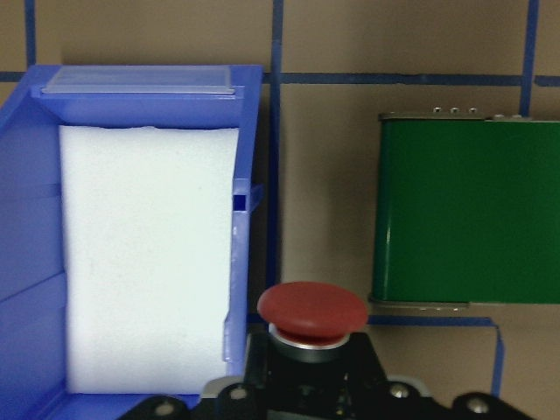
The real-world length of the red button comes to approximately 4 centimetres.
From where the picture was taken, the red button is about 15 centimetres away.
